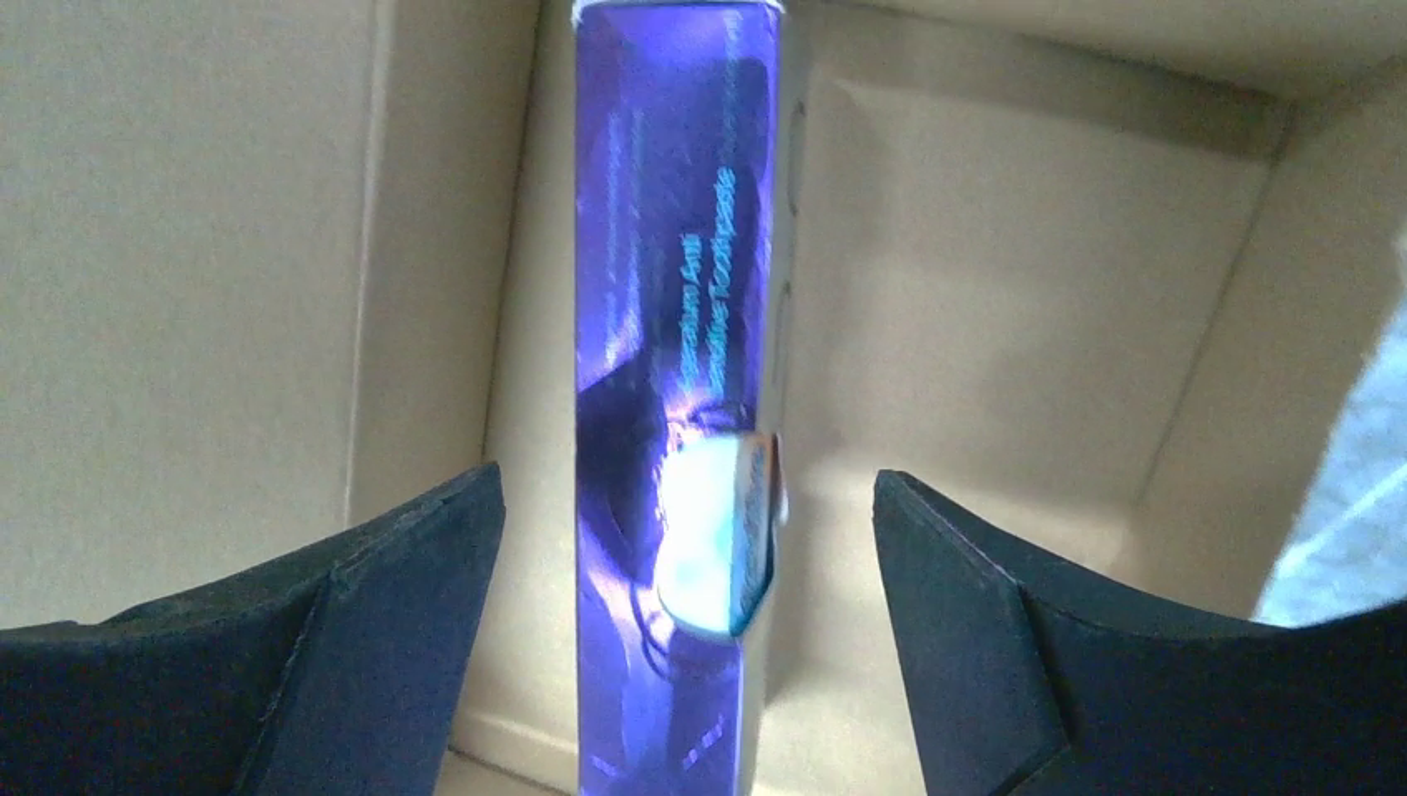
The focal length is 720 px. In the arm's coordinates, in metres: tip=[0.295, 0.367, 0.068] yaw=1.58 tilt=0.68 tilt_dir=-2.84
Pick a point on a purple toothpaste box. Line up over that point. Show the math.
Purple toothpaste box: at (691, 67)
Where the gripper would land: (688, 485)
Error right in the picture: about 0.003 m
Error up in the picture: about 0.080 m
Picture right, in the arm's axes = (cos(yaw), sin(yaw)) = (cos(1.58), sin(1.58)) = (-0.009, 1.000)
Picture up, in the arm's axes = (-sin(yaw), cos(yaw)) = (-1.000, -0.009)
Move = error right * picture right + error up * picture up = 0.003 * (-0.009, 1.000) + 0.080 * (-1.000, -0.009) = (-0.080, 0.002) m
New position = tip + move = (0.295, 0.367) + (-0.080, 0.002) = (0.215, 0.369) m
Distance to move = sqrt((-0.080)^2 + 0.002^2) = 0.080 m
Already lined up (within 0.02 m)? 0.080 >= 0.02, so no
